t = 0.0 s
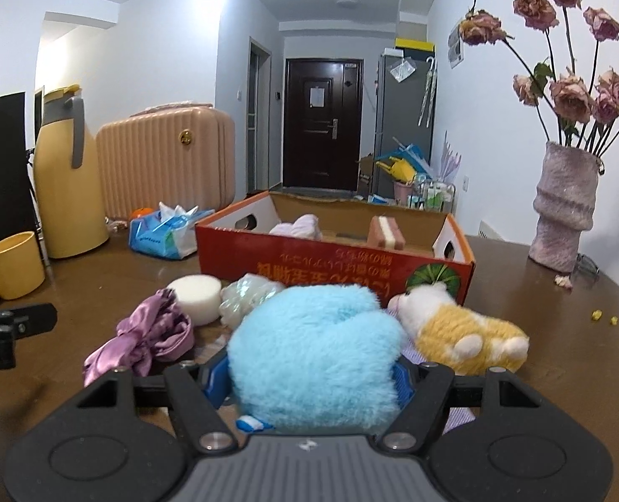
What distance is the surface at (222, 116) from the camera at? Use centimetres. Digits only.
56.9
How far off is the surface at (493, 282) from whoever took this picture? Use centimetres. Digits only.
41.2
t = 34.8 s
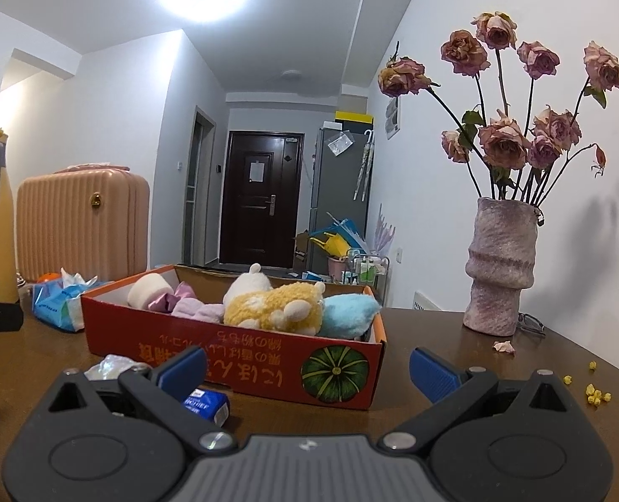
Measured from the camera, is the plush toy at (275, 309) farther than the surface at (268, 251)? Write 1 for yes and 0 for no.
0
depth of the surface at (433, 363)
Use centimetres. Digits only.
10.9
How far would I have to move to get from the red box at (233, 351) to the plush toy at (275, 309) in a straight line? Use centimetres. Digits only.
5.6
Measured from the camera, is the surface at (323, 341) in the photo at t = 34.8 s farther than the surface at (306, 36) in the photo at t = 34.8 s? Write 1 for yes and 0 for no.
0
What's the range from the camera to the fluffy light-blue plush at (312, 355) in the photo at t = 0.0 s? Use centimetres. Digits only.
10.7
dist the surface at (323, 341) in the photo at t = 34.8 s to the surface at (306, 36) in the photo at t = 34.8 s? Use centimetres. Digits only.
325.7
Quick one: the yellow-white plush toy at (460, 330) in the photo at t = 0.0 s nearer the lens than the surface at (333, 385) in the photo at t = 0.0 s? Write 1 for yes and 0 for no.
0
